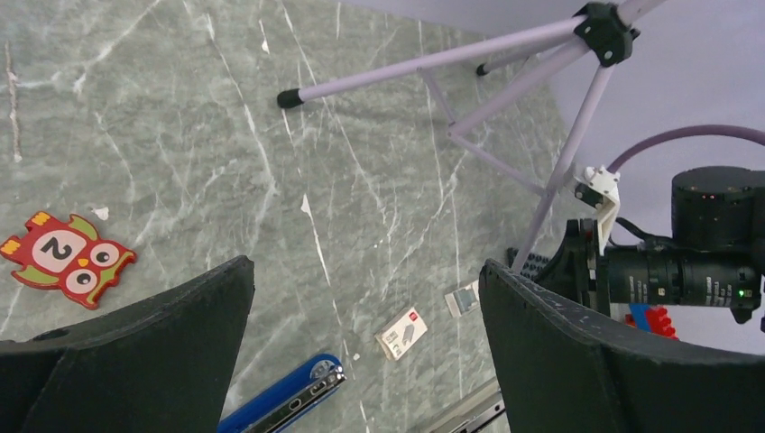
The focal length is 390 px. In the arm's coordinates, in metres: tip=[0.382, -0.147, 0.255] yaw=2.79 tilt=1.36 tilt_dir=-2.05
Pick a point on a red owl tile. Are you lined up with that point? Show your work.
Red owl tile: at (72, 262)
Where the gripper would land if lowered vertically: (225, 337)
Offset right in the image ≈ -0.119 m
Offset up in the image ≈ 0.039 m
Image right, in the arm's axes = (cos(yaw), sin(yaw)) = (cos(2.79), sin(2.79)) = (-0.939, 0.344)
Image up, in the arm's axes = (-sin(yaw), cos(yaw)) = (-0.344, -0.939)
Move = offset right × image right + offset up × image up = -0.119 × (-0.939, 0.344) + 0.039 × (-0.344, -0.939) = (0.098, -0.078) m
Target = tip + move = (0.382, -0.147) + (0.098, -0.078) = (0.480, -0.225) m
Length of the move = √(0.098² + (-0.078)²) = 0.125 m
Lined up (within 0.02 m)? 0.125 ≥ 0.02, so no
